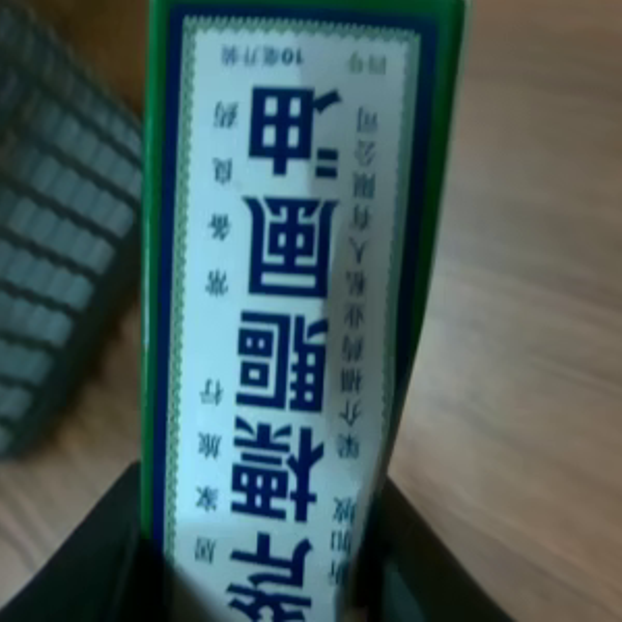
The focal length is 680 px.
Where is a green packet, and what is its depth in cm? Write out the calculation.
Location: (303, 65)
Opposite edges: (143, 280), (423, 306)
Size in pixels = sqrt((423 - 143)^2 + (306 - 280)^2) = 281 px
Actual size: about 3.0 cm
Depth = focal length * actual size / size in pixels = 680 * 3.0 / 281 = 7.3 cm
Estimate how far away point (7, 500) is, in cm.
59.7
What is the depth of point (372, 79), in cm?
6.8
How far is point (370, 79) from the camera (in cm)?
6.9
